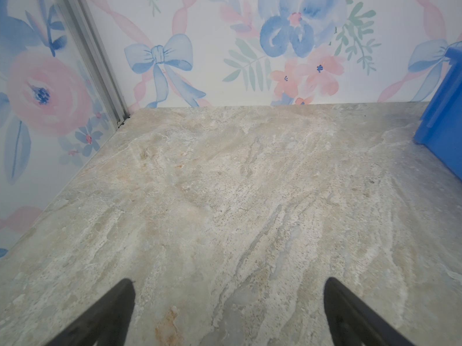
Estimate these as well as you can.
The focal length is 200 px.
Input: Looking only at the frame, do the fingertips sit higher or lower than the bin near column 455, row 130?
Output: Lower.
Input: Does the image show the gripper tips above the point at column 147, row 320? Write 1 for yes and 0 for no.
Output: 1.
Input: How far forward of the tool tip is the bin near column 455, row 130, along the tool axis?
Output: 16.9 centimetres forward.
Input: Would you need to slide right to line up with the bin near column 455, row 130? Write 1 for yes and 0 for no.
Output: 1
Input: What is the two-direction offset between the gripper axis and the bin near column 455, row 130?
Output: 27.1 centimetres right; 2.5 centimetres up.
